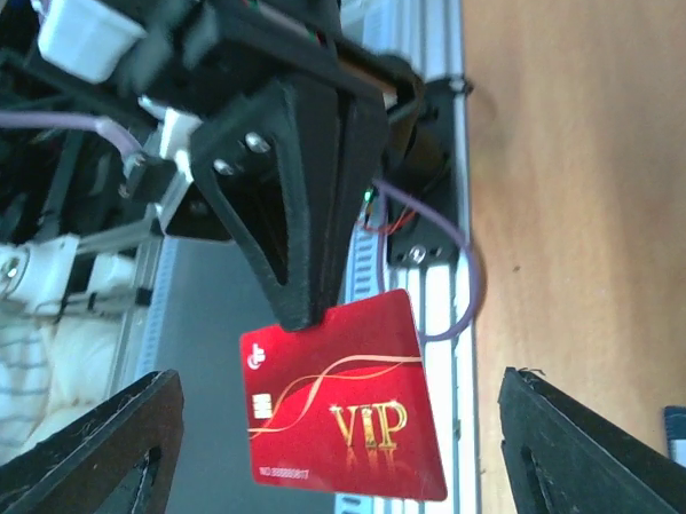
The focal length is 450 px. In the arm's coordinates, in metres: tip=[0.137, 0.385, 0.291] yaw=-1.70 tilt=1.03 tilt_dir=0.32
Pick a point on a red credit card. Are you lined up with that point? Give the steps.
Red credit card: pixel (339, 416)
Where the gripper would land if lowered vertically: (402, 403)
Offset right in the picture: about -0.023 m
Offset up in the picture: about -0.003 m
Picture right, in the arm's axes = (cos(yaw), sin(yaw)) = (cos(-1.70), sin(-1.70)) = (-0.129, -0.992)
Picture up, in the arm's axes = (-sin(yaw), cos(yaw)) = (0.992, -0.129)
Move = offset right * picture right + offset up * picture up = -0.023 * (-0.129, -0.992) + (-0.003) * (0.992, -0.129) = (0.000, 0.023) m
New position = tip + move = (0.137, 0.385) + (0.000, 0.023) = (0.137, 0.408) m
Length of the move = sqrt(0.000^2 + 0.023^2) = 0.023 m
Lined up (within 0.02 m)? 0.023 >= 0.02, so no
